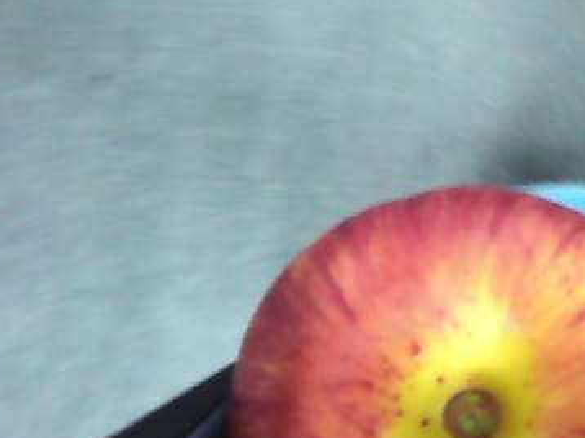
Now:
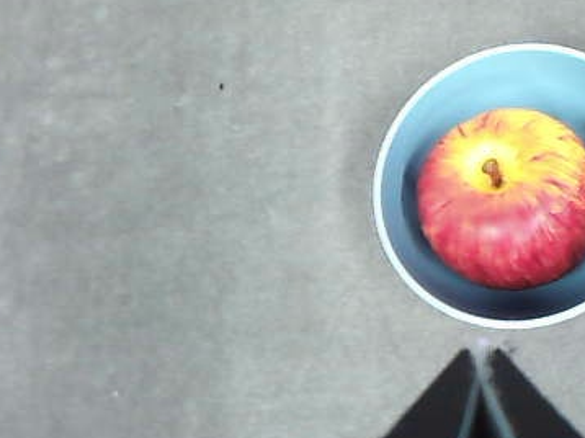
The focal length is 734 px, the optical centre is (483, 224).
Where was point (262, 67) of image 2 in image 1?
[167, 66]
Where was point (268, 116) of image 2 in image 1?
[171, 149]
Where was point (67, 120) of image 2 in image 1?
out of view
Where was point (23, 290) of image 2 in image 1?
out of view
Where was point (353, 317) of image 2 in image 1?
out of view
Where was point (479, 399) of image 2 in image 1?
on the gripper
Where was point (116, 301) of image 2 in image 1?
out of view
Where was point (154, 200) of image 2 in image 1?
out of view
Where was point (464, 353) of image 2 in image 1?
on the gripper
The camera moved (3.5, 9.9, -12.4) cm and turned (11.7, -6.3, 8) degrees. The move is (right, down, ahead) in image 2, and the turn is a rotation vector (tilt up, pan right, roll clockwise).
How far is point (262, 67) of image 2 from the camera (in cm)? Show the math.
Same point in image 1: (167, 66)
Lens distortion: small
Without the rotation = (167, 66) rotated by (-11.7, 6.3, -8) degrees = (255, 258)
Disparity in y = 258 − 67 = 191 px
Pixels from centre = 258 − 224 = 34 px
Depth = (focal length × move down − pixels from centre × move ahead) ÷ disparity = (734 × 9.9 − 34 × (-12.4)) ÷ 191 = (7266.6 − (-421.6)) ÷ 191 = 7688.2 ÷ 191 = 40.3 cm
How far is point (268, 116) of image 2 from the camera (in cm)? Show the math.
Same point in image 1: (171, 149)
Lens distortion: small
Without the rotation = (171, 149) rotated by (-11.7, 6.3, -8) degrees = (264, 336)
Disparity in y = 336 − 116 = 220 px
Pixels from centre = 336 − 224 = 112 px
Depth = (focal length × move down − pixels from centre × move ahead) ÷ disparity = (734 × 9.9 − 112 × (-12.4)) ÷ 220 = (7266.6 − (-1388.8)) ÷ 220 = 8655.4 ÷ 220 = 39.3 cm
